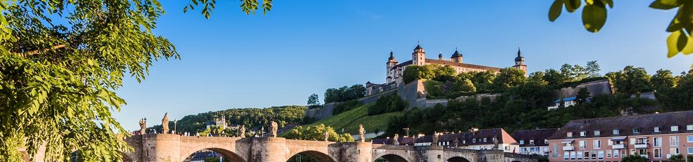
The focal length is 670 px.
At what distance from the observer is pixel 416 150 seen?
61844 mm

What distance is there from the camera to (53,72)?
11672 mm

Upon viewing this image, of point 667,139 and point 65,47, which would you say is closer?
point 65,47

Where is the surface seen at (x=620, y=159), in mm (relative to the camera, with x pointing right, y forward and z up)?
(26170, 64062, -7494)

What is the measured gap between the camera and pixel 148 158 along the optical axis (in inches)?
1645

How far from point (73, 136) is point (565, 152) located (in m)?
63.4

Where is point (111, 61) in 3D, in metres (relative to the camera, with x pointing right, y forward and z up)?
(-4.61, 13.15, 0.38)

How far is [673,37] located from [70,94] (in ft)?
33.4

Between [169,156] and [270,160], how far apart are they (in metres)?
8.73

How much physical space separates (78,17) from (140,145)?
1159 inches

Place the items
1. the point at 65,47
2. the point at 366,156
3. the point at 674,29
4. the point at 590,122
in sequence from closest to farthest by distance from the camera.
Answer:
the point at 674,29 < the point at 65,47 < the point at 366,156 < the point at 590,122

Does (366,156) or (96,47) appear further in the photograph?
(366,156)

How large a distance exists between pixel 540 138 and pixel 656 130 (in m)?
18.8

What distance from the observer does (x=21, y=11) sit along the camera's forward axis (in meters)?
13.8

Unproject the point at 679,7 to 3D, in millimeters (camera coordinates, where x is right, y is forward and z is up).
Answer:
(1238, 2494, 274)

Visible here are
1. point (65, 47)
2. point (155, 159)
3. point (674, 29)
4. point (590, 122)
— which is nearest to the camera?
point (674, 29)

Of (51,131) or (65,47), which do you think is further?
(65,47)

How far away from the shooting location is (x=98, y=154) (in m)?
11.7

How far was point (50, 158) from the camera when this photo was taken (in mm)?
11469

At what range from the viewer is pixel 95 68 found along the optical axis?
12.4 metres

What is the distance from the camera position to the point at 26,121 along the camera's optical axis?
11508 millimetres

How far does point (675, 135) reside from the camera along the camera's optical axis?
59844 mm

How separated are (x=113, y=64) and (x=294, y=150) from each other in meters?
39.3
